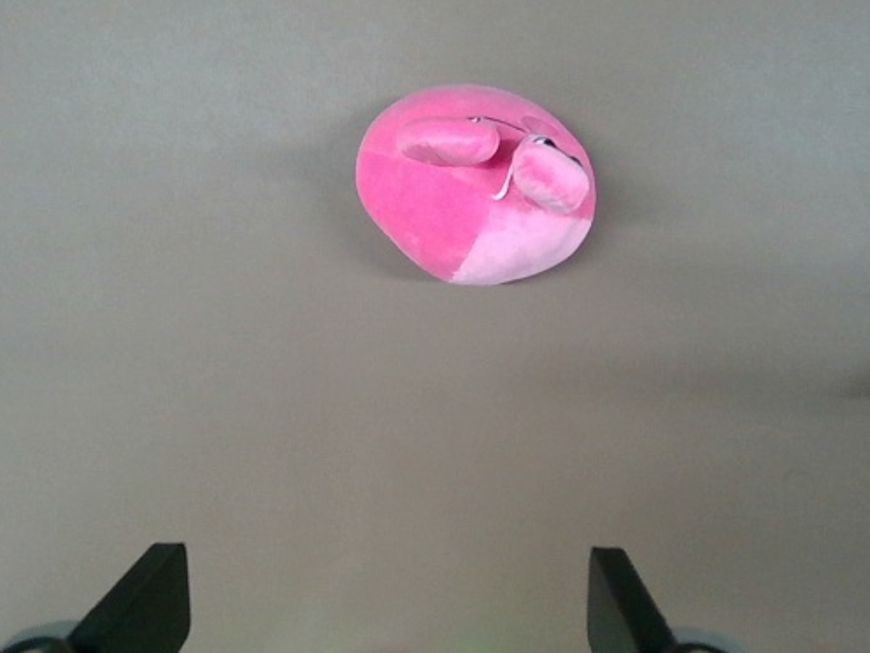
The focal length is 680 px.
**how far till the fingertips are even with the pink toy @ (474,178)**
Roughly 0.301 m ahead of the tips.

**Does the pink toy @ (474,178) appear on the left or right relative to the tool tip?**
From what I can see, right.

